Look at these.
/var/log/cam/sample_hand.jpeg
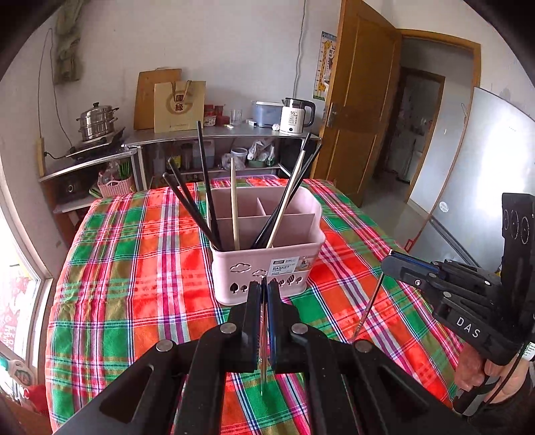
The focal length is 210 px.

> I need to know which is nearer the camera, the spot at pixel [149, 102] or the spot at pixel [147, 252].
the spot at pixel [147, 252]
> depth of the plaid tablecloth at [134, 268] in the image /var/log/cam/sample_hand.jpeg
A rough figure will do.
roughly 12 inches
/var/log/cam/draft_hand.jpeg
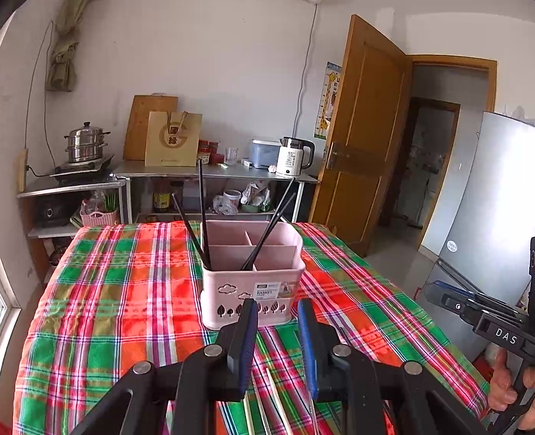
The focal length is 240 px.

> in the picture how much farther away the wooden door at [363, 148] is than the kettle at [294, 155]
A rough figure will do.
roughly 8 inches
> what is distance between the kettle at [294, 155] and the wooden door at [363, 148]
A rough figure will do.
roughly 23 inches
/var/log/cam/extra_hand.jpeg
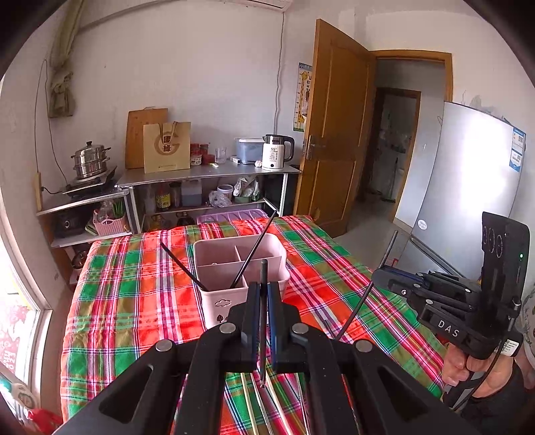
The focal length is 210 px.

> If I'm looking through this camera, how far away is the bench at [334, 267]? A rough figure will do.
roughly 21 inches
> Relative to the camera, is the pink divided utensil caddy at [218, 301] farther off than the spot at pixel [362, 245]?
nope
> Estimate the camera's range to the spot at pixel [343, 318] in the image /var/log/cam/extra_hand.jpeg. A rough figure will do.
roughly 15 inches
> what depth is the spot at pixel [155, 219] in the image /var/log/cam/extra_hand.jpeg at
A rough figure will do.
roughly 57 inches
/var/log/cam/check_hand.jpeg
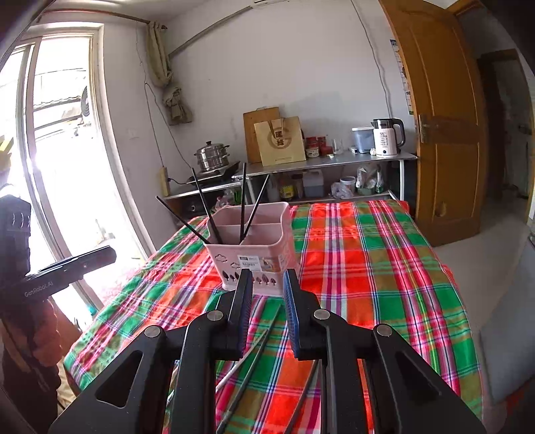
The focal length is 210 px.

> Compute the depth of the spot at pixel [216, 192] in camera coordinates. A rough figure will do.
roughly 62 inches
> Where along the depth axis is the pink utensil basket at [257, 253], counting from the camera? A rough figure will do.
roughly 13 inches
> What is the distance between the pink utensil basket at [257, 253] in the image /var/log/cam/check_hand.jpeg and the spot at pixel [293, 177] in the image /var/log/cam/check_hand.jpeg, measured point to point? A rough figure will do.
roughly 53 inches
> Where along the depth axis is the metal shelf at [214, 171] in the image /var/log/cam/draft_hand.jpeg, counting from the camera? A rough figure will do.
roughly 51 inches
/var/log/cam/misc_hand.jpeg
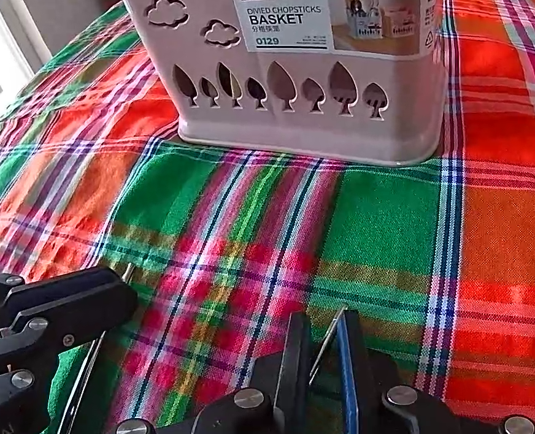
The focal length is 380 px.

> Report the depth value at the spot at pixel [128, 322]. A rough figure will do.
roughly 6 inches
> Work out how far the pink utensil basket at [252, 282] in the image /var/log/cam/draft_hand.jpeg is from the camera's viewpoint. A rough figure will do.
roughly 12 inches
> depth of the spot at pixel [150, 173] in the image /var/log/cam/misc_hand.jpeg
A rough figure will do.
roughly 8 inches
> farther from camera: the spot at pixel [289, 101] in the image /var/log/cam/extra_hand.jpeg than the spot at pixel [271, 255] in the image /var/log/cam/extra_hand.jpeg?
yep
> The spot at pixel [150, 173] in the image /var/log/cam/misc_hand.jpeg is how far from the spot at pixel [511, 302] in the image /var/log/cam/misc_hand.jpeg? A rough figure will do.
roughly 7 inches
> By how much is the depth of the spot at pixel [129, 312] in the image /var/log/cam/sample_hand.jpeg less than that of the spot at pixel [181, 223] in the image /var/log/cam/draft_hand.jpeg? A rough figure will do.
16 inches
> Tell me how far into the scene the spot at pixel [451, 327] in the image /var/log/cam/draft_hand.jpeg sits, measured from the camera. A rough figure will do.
roughly 30 inches
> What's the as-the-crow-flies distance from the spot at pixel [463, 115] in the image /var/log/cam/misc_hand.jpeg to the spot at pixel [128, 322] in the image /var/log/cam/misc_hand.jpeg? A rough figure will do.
roughly 7 inches
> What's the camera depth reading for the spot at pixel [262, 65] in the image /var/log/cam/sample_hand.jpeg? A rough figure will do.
roughly 46 inches
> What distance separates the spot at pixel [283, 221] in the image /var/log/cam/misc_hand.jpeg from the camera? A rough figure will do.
roughly 6 inches
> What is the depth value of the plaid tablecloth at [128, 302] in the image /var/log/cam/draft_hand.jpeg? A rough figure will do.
roughly 13 inches
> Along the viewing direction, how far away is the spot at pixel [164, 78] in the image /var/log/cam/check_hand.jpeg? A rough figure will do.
roughly 50 inches
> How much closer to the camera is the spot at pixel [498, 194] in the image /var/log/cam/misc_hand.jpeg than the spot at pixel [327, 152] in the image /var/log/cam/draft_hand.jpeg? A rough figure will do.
51 inches
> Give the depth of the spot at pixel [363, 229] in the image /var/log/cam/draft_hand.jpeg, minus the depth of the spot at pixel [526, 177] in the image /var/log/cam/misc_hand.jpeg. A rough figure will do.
71 inches
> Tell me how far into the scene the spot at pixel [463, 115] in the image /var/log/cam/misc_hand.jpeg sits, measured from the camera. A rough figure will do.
roughly 7 inches
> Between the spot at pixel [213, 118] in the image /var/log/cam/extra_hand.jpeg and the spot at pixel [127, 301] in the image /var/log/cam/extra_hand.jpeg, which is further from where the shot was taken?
the spot at pixel [213, 118] in the image /var/log/cam/extra_hand.jpeg
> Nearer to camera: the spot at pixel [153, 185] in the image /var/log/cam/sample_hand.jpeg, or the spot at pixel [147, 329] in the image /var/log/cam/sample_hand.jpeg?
the spot at pixel [147, 329] in the image /var/log/cam/sample_hand.jpeg
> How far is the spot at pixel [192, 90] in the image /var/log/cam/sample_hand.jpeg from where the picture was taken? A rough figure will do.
roughly 37 inches
